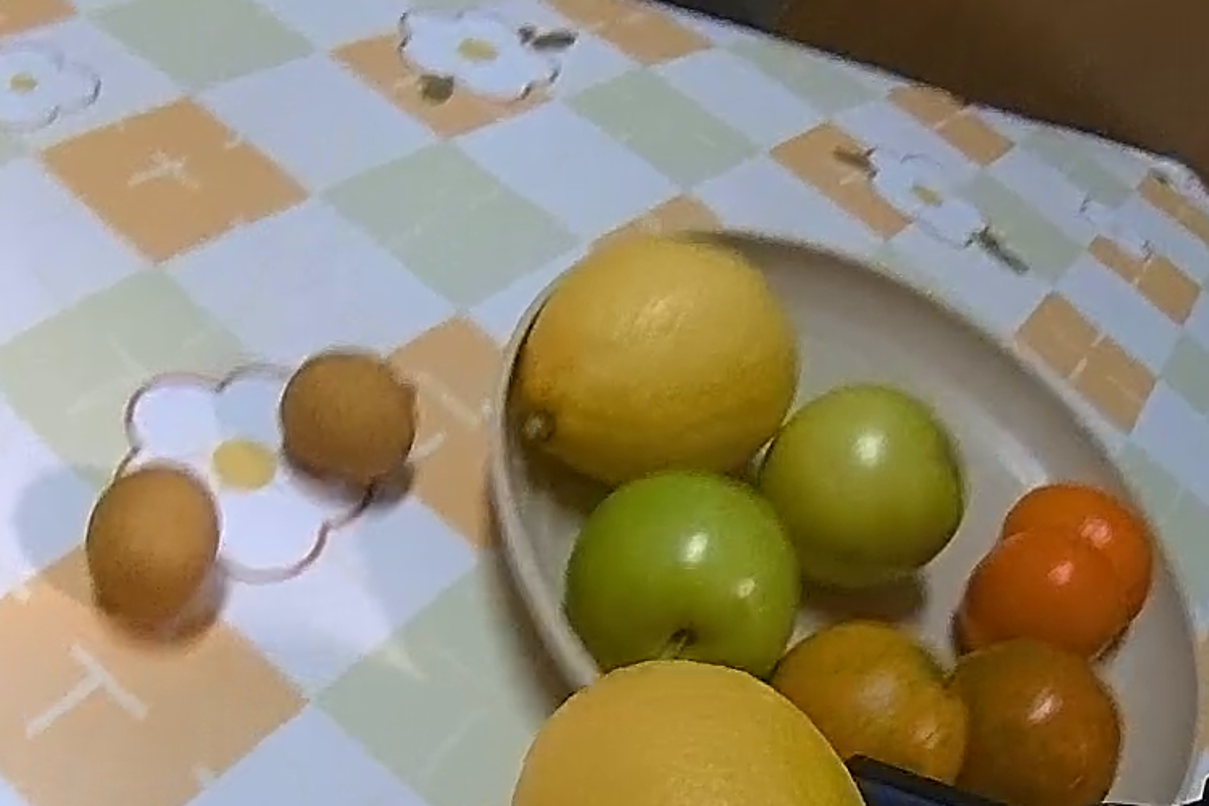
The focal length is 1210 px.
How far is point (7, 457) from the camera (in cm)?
22.0
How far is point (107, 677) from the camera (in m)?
0.205
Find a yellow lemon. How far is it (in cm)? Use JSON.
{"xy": [655, 357], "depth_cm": 24.8}
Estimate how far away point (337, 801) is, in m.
0.213
